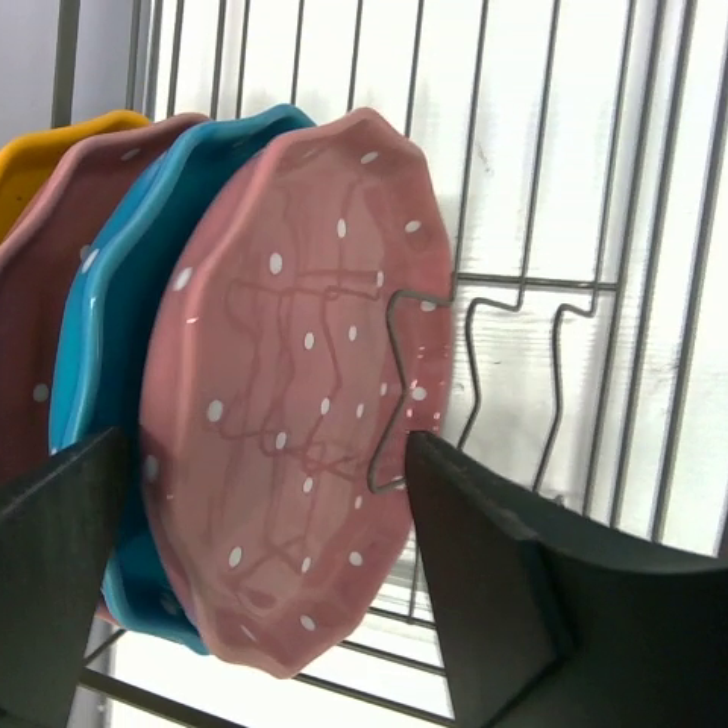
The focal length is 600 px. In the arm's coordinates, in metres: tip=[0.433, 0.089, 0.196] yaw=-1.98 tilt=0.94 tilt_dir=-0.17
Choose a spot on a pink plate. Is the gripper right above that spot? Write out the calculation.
Pink plate: at (272, 387)
Going straight down, the gripper lands at: (316, 427)
Error right in the image ~ -0.006 m
Error up in the image ~ 0.014 m
Image right, in the arm's axes = (cos(yaw), sin(yaw)) = (cos(-1.98), sin(-1.98)) = (-0.398, -0.917)
Image up, in the arm's axes = (-sin(yaw), cos(yaw)) = (0.917, -0.398)
Move = error right * image right + error up * image up = -0.006 * (-0.398, -0.917) + 0.014 * (0.917, -0.398) = (0.015, 0.000) m
Goal = tip + move = (0.433, 0.089) + (0.015, 0.000) = (0.448, 0.089) m
Distance to move = sqrt(0.015**2 + 0.000**2) = 0.015 m
Lined up (within 0.02 m)? 0.015 < 0.02, so yes
